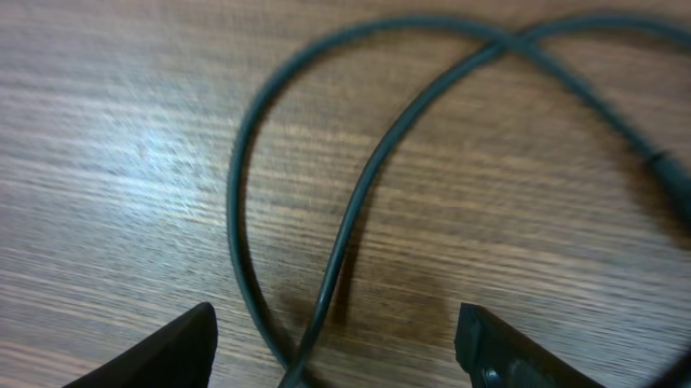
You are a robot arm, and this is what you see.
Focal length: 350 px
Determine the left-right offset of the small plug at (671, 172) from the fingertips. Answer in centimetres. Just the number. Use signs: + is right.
9.6
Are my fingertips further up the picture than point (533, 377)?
yes
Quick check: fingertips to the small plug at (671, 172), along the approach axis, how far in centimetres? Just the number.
2.3
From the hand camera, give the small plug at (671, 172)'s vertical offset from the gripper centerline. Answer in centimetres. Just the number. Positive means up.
3.4
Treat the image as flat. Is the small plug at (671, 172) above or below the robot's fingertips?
above
